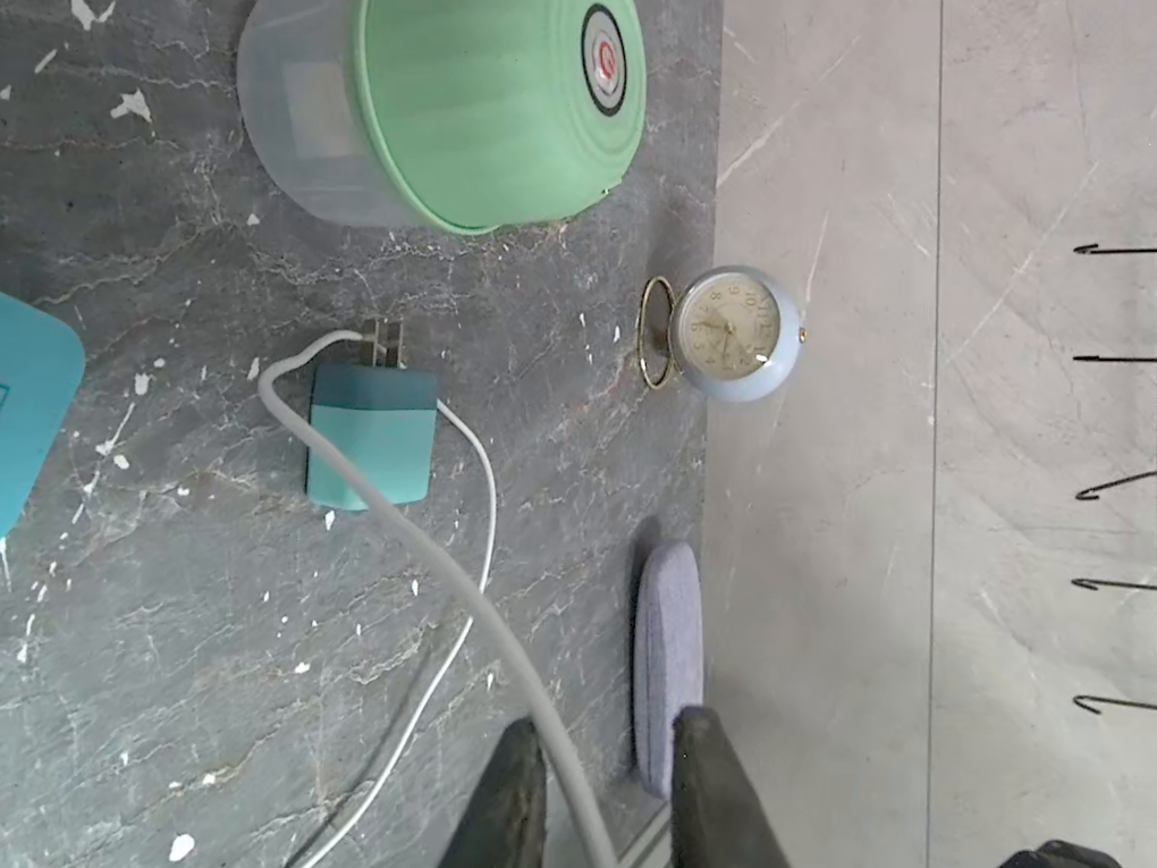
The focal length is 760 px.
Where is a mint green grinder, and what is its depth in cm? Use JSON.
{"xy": [436, 59], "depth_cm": 19.9}
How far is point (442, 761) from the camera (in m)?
0.332
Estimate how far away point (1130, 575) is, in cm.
55.4
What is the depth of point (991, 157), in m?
0.620
